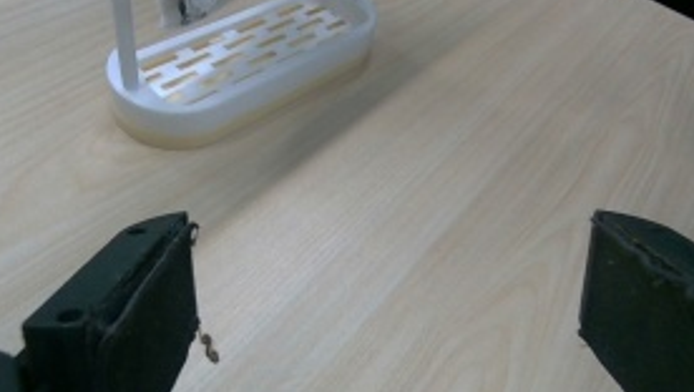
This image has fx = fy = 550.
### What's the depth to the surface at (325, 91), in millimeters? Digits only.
314

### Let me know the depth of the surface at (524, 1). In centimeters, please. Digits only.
42.8

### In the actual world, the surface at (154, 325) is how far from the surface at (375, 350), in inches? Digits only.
5.9

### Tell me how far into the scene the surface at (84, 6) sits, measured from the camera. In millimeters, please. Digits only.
326

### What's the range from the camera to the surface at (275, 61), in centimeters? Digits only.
30.4

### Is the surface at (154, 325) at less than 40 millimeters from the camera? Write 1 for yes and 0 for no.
0

